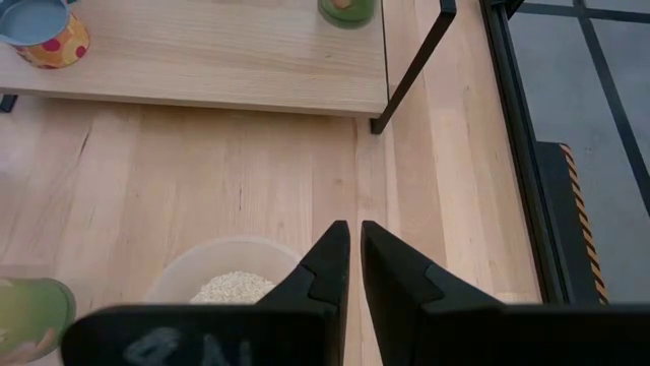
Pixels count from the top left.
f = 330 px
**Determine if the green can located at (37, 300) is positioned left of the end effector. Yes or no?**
Yes.

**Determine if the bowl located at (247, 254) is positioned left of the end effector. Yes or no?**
Yes.

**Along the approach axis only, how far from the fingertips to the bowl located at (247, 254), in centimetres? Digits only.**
15.7

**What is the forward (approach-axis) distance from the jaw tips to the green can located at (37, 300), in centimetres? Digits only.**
10.6

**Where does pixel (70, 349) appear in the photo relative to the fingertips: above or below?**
Below.

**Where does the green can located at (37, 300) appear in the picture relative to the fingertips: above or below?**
Below.

